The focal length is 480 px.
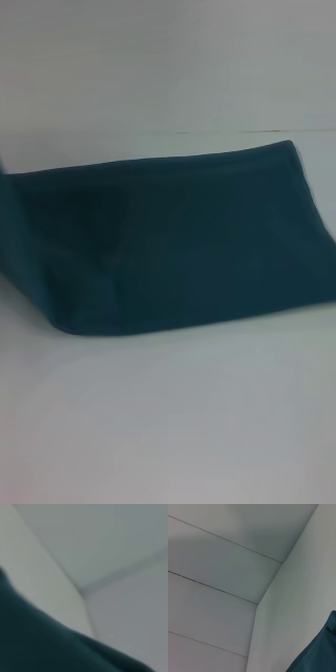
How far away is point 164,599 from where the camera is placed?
1156mm

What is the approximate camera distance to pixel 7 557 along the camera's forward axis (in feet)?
2.612

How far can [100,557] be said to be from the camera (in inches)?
45.86

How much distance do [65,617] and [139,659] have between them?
22.7 cm

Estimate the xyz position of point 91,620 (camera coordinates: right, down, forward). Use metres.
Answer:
(0.019, 0.082, 1.213)

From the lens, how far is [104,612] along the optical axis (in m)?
1.211

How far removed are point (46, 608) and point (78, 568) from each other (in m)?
0.312

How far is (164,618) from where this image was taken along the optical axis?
1.130 metres

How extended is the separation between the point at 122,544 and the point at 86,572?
0.386ft

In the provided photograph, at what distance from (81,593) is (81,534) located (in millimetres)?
208

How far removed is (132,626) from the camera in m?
1.157

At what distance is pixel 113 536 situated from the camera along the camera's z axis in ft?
3.678

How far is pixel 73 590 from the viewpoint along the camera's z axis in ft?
3.884

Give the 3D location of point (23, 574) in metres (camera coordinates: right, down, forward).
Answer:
(-0.106, -0.023, 0.841)

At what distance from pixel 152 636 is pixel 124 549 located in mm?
219

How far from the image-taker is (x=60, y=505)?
1.014 metres

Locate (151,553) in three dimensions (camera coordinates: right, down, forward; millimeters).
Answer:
(170, -86, 1200)

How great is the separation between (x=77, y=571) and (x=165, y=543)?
0.227 m
